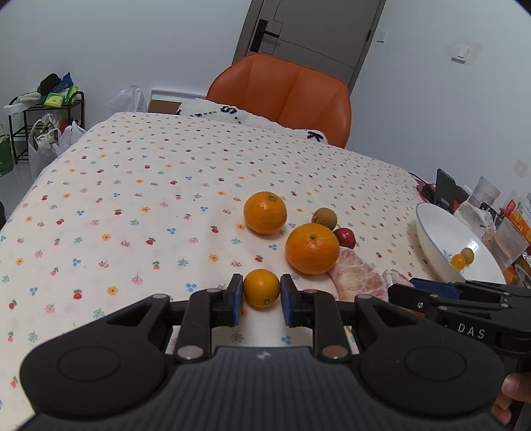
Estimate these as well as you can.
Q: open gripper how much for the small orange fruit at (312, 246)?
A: about 1.7 inches
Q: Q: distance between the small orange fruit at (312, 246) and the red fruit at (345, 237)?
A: about 2.2 inches
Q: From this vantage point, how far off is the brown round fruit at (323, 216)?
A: about 9.4 inches
